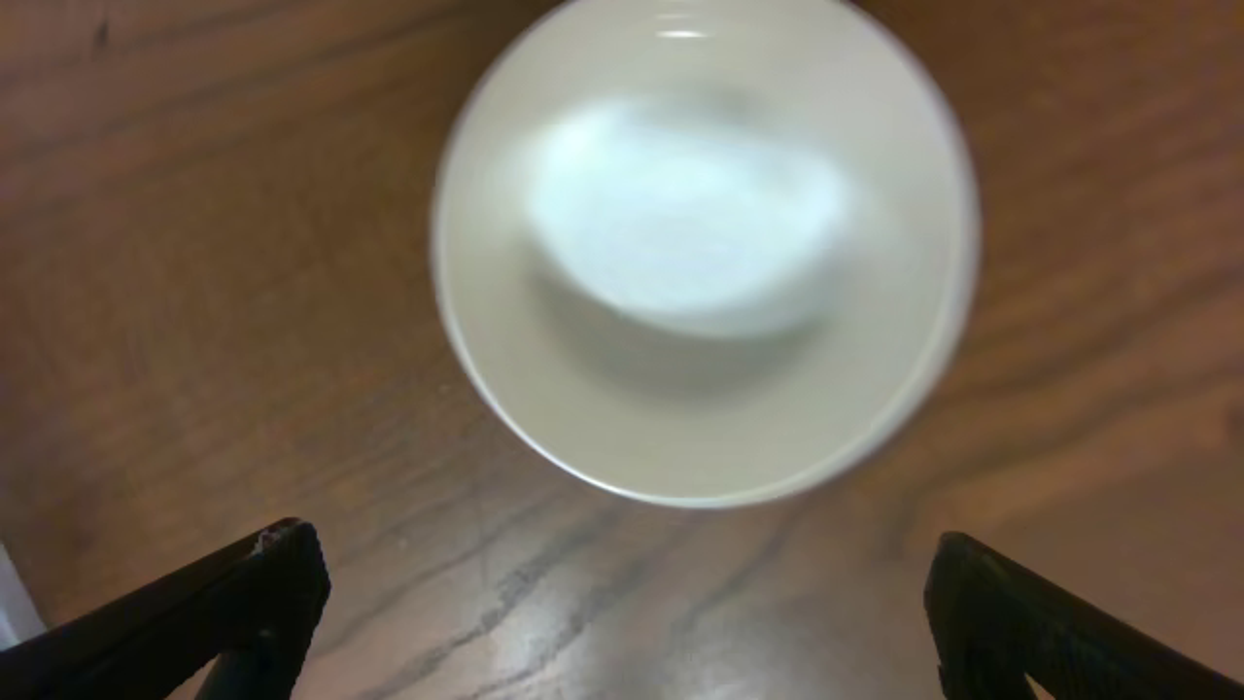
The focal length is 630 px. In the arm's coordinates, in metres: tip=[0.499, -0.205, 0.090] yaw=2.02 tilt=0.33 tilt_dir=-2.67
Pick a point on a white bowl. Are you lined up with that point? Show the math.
White bowl: pixel (706, 389)
Where the gripper would land: (619, 456)
Error right in the picture ≈ 0.026 m
Error up in the picture ≈ 0.014 m
Picture right, in the arm's axes = (cos(yaw), sin(yaw)) = (cos(2.02), sin(2.02)) = (-0.434, 0.901)
Picture up, in the arm's axes = (-sin(yaw), cos(yaw)) = (-0.901, -0.434)
Move = error right × picture right + error up × picture up = 0.026 × (-0.434, 0.901) + 0.014 × (-0.901, -0.434) = (-0.024, 0.017) m
New position = tip + move = (0.499, -0.205) + (-0.024, 0.017) = (0.475, -0.188) m
Length of the move = √((-0.024)² + 0.017²) = 0.029 m
Lined up (within 0.02 m)? 0.029 ≥ 0.02, so no
